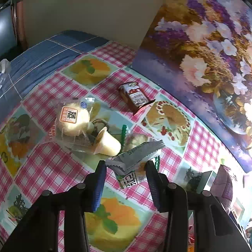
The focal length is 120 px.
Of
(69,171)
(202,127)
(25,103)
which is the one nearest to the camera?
(69,171)

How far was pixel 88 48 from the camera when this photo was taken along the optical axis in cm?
32.8

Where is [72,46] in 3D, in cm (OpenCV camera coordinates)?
(-18.7, -28.7, 32.4)

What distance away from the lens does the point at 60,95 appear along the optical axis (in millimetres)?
229

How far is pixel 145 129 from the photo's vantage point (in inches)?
9.25

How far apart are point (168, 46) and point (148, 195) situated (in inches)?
12.82

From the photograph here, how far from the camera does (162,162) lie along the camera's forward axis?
213mm

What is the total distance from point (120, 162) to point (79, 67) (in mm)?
281

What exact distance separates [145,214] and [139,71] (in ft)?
1.11

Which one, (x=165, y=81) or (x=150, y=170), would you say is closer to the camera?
(x=150, y=170)

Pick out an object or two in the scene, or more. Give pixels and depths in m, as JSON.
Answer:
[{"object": "green-and-white packet", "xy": [131, 174], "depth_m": 0.114}]

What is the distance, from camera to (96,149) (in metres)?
0.17

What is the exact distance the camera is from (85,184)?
7.5 centimetres

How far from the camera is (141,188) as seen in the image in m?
0.18

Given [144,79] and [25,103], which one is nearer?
[25,103]

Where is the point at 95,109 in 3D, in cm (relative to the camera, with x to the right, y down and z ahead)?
(-5.9, -3.3, 23.1)

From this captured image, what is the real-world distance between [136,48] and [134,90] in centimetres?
23.8

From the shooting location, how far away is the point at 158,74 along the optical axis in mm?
285
